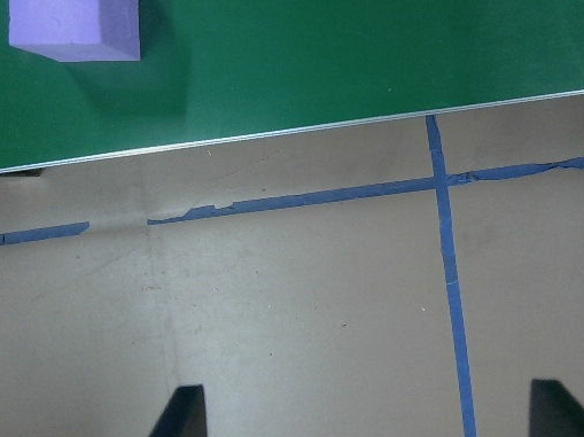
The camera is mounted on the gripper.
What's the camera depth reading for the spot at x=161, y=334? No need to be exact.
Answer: The depth is 0.47 meters.
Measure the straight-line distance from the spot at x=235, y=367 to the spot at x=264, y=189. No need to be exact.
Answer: 0.15 meters or so.
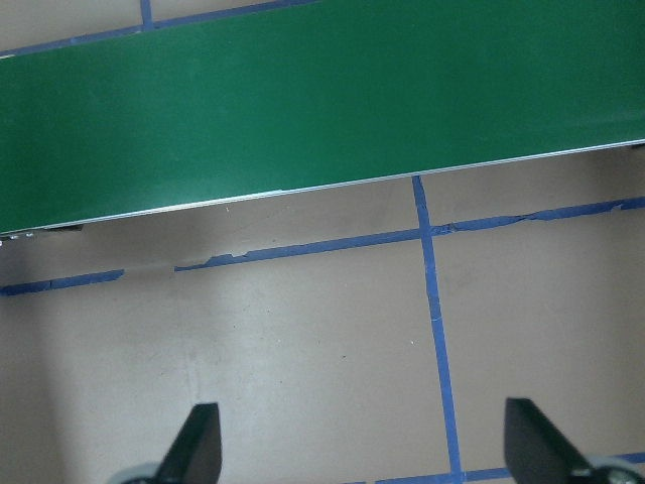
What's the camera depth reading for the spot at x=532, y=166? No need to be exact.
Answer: The depth is 0.44 meters.
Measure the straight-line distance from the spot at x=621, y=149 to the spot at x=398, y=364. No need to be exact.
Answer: 0.29 meters or so.
